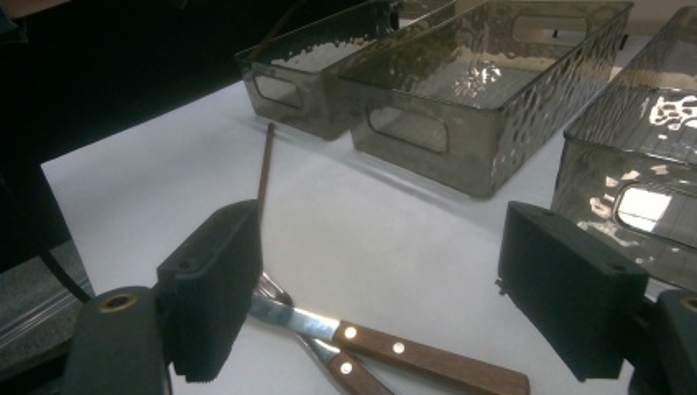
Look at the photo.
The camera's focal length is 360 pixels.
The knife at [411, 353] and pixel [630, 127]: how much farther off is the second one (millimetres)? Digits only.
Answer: 124
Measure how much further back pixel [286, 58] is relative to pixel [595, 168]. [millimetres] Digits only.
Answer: 293
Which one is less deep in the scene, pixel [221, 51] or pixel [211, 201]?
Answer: pixel [211, 201]
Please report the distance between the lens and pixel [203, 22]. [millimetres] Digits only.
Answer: 1004
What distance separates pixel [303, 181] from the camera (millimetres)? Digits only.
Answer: 336
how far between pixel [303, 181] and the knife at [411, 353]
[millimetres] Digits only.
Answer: 194
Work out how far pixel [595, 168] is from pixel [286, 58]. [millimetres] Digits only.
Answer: 401
